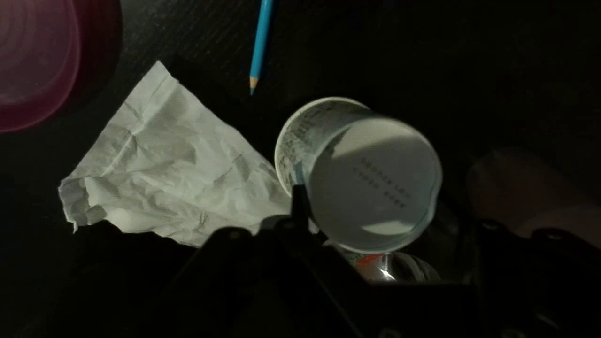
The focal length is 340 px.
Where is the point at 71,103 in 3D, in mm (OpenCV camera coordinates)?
(-162, -47, 242)

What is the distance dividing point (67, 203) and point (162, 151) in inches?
3.78

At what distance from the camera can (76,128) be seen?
27.0cm

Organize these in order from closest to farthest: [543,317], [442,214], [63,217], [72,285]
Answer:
[543,317], [442,214], [63,217], [72,285]

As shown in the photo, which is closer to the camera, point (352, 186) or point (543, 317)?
point (543, 317)

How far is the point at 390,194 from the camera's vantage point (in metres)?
0.16

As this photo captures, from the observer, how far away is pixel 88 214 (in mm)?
308

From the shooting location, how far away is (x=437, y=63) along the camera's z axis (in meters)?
0.24

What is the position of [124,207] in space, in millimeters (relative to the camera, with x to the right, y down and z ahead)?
(-159, 33, 307)

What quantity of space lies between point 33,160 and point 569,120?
1.419ft

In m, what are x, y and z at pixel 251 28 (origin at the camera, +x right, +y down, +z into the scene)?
(-0.033, -0.093, 0.225)

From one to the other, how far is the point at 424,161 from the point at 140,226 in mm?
270

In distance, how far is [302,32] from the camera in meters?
0.23

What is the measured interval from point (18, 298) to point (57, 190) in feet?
0.66

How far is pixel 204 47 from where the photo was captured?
0.23m

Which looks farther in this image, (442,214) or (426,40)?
(426,40)

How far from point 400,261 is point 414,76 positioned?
166mm

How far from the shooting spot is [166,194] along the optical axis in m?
0.30

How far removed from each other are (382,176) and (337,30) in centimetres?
11.8

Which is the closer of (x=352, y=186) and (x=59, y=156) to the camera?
(x=352, y=186)

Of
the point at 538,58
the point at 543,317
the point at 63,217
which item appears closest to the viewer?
the point at 543,317

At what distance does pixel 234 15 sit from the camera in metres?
0.22

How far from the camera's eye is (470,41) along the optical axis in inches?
9.06
